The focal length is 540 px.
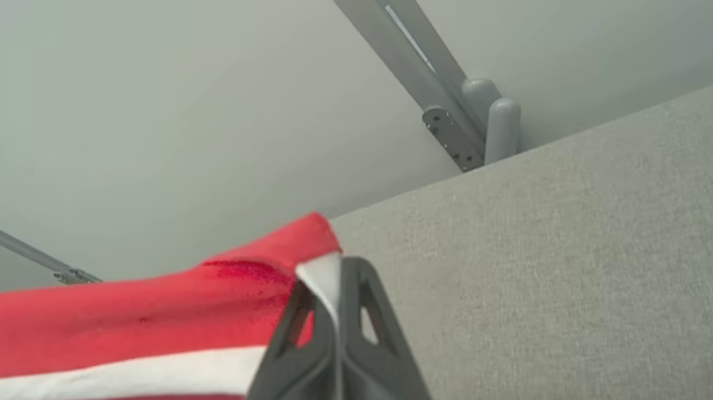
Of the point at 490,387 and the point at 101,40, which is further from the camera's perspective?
the point at 101,40

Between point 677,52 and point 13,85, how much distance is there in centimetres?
86.6

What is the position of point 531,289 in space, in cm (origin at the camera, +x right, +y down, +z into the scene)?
(10.9, 5.7, 34.5)

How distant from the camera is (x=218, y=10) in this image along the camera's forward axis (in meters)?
0.64

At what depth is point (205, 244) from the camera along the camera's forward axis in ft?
3.53

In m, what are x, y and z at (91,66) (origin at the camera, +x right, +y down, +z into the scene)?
(-0.360, -0.182, 0.728)

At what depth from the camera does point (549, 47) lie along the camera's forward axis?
66.0 cm

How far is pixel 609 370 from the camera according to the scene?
290 mm

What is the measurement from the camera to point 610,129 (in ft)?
1.33

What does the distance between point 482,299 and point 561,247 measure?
5.9cm

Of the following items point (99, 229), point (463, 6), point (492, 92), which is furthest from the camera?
point (99, 229)

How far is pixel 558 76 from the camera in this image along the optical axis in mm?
690

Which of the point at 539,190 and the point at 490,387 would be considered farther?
the point at 539,190

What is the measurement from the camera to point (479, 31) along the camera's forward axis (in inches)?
25.74

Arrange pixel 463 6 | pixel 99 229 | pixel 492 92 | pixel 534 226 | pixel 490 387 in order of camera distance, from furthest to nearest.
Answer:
1. pixel 99 229
2. pixel 492 92
3. pixel 463 6
4. pixel 534 226
5. pixel 490 387

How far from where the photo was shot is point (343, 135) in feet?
2.59

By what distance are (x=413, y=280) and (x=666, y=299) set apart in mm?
162

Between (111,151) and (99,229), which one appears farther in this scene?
(99,229)

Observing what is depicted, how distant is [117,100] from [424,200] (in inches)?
20.92

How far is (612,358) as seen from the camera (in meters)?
0.29

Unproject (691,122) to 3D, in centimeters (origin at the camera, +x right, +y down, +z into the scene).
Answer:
(21.8, -5.0, 37.1)

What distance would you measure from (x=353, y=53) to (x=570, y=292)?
439mm

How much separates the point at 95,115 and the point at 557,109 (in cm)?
65.7
